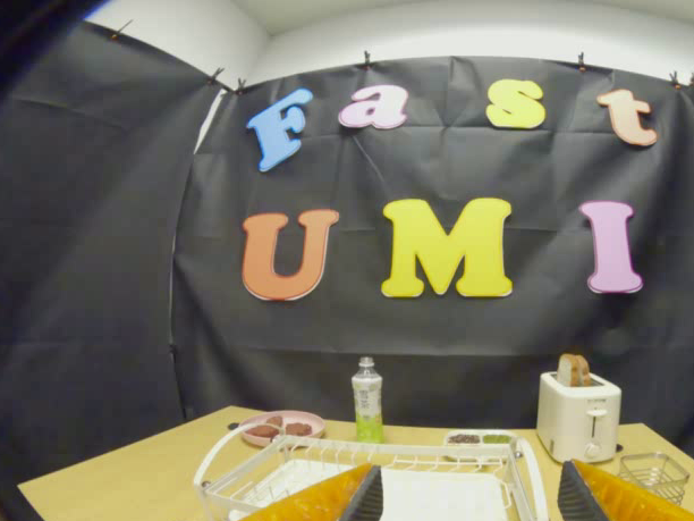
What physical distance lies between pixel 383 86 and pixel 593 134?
0.710 meters

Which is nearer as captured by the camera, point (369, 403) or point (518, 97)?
point (369, 403)

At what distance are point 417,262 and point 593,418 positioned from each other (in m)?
0.632

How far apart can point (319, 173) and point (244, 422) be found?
82.7cm

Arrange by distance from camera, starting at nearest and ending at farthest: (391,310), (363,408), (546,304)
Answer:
(363,408) → (546,304) → (391,310)

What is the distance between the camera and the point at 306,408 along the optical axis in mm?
958

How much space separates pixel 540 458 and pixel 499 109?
1101 millimetres

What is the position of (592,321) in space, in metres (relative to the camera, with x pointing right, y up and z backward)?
(0.615, -0.164, -0.761)

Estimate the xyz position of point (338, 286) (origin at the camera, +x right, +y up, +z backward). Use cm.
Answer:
(-2.4, -8.1, -101.7)

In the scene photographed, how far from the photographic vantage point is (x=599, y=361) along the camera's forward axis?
2.396 feet

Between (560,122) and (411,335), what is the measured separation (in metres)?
0.872

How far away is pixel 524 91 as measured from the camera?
98.5 centimetres

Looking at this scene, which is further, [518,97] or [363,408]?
[518,97]

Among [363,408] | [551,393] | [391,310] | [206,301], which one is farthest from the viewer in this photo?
[206,301]

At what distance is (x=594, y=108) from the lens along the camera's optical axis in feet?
2.922

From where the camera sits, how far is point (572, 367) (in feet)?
1.844

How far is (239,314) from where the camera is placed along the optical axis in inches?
42.40

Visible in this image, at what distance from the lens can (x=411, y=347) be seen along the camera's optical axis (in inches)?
35.95

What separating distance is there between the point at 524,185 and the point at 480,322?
1.514ft

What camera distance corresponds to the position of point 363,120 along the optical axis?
1.125 m

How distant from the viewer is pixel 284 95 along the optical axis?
1.269 m

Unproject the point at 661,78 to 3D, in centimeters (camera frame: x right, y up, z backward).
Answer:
(99.8, 88.4, -80.6)

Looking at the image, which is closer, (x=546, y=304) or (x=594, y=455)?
(x=594, y=455)
